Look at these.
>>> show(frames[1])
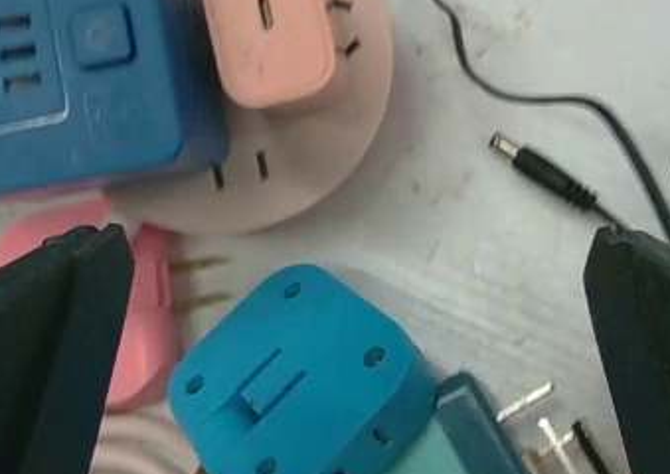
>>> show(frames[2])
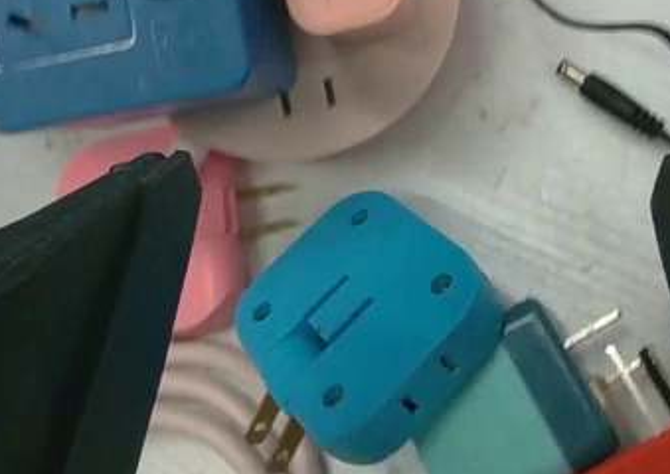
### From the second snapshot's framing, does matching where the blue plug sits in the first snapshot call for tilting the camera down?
no

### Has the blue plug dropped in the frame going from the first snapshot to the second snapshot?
no

